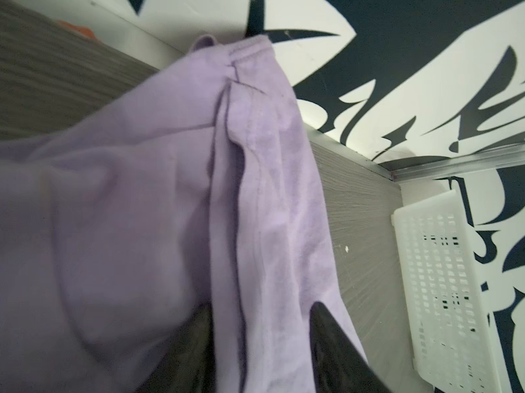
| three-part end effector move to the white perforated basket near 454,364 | Right: 30.5 cm, down: 29.7 cm and forward: 13.1 cm |
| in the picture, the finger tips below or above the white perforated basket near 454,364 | Above |
